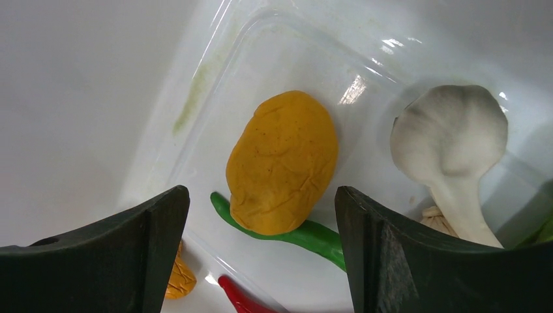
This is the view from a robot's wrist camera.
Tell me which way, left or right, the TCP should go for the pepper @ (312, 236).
right
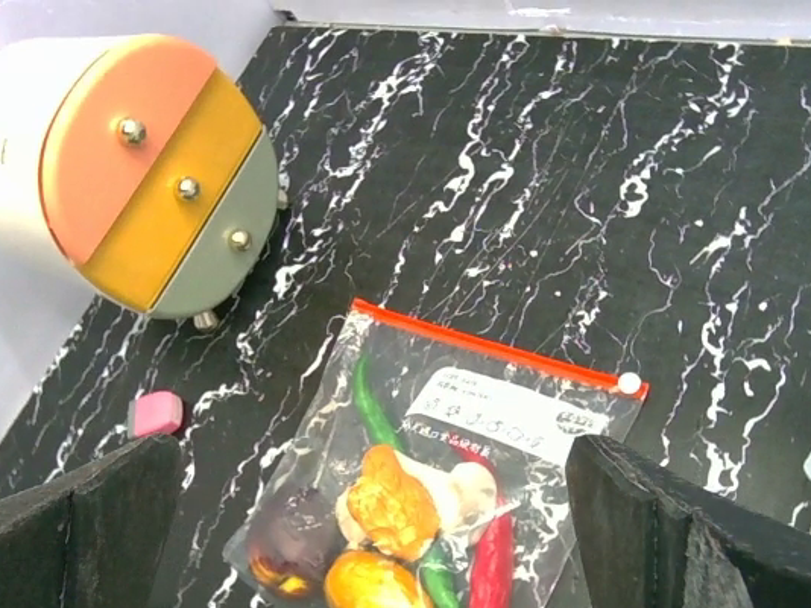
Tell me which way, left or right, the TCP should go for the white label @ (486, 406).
right
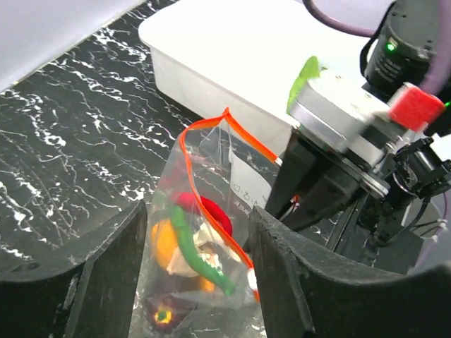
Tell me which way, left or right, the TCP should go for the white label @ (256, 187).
right
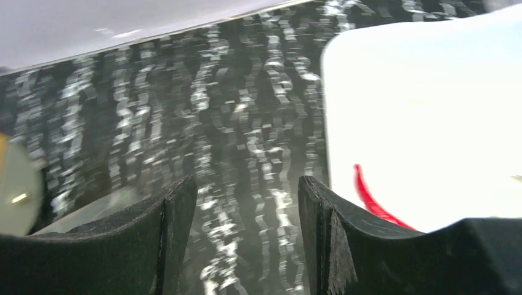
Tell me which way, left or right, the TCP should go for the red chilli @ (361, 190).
right
